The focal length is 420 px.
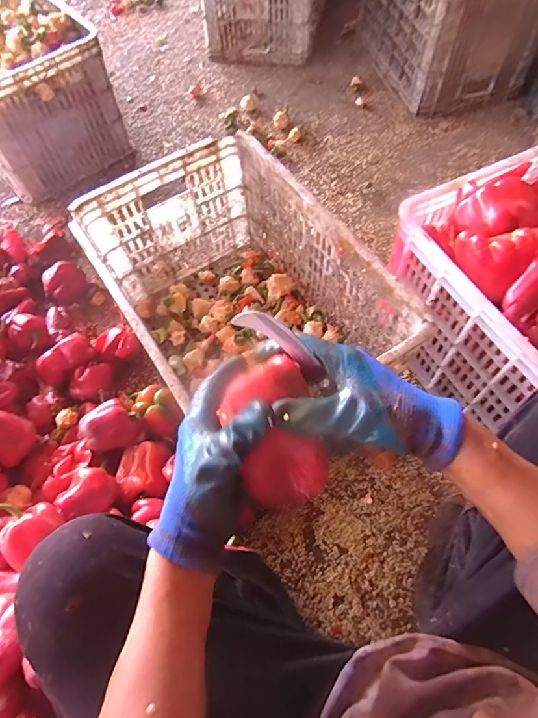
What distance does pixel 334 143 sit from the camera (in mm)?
1194

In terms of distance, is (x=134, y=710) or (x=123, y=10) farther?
(x=123, y=10)

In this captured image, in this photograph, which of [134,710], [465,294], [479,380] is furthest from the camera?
[479,380]

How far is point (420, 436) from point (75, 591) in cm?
28.0

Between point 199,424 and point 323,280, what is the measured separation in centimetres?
50.3

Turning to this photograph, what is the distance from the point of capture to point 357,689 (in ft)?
1.145

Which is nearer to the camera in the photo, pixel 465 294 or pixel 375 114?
pixel 465 294

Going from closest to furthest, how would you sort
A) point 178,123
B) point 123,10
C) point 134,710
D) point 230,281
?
1. point 134,710
2. point 230,281
3. point 178,123
4. point 123,10

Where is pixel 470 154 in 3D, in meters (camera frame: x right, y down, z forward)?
(0.549, -0.553, 1.170)

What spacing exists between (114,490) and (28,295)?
1.693ft

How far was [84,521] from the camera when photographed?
35.1 centimetres

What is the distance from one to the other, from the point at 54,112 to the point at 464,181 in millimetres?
904

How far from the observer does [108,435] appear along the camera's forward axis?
709 mm

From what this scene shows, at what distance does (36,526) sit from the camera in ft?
1.798

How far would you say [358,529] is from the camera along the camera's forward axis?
0.705 meters

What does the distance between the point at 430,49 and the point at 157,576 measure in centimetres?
134.8

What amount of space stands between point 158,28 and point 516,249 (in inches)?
60.82

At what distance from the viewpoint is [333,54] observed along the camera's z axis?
1.430 m

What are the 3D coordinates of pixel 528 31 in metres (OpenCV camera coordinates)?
(0.670, -0.843, 1.124)

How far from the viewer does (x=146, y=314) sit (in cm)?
90.1

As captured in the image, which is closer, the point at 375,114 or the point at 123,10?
the point at 375,114

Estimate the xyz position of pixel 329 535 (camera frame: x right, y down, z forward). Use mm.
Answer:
(103, 303, 704)

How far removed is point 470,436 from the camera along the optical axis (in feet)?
0.987
